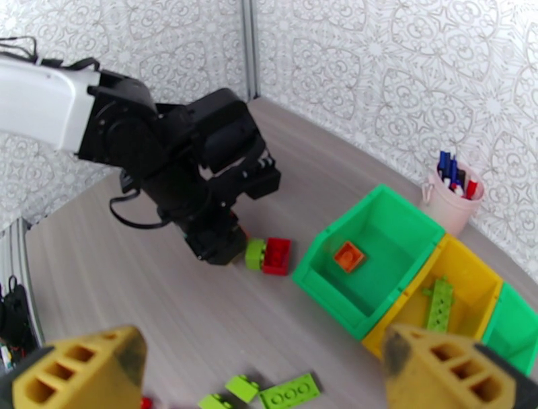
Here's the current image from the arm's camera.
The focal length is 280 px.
<question>Which is nearer the fingertip pads, the red lego at (277, 250) or the pink pen cup?</question>
<answer>the red lego</answer>
<question>Along the approach direction, how far is the green bin at (397, 237) past the fingertips?</question>
<answer>About 27.1 centimetres.</answer>
<question>Is 10 centimetres more than the distance from the fingertips to the yellow bin at (477, 284)? Write 1 for yes and 0 for no.</question>
<answer>0</answer>
<question>how far sideways is the green bin at (397, 237) from the tool tip</question>
<answer>It comes to 19.7 centimetres right.</answer>
